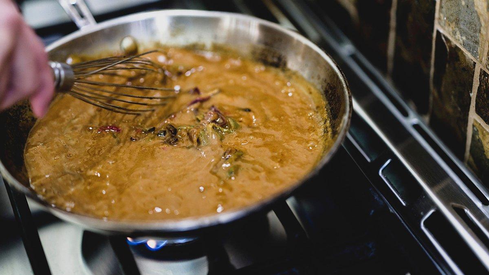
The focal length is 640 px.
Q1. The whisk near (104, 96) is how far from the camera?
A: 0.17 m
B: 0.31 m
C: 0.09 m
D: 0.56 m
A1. D

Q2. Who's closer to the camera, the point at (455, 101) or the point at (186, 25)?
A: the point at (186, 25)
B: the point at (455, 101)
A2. B

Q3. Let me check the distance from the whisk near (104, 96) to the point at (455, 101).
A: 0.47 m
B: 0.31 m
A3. B

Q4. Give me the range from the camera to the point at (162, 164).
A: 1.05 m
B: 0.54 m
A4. B

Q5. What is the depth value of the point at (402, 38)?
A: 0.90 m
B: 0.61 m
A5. B

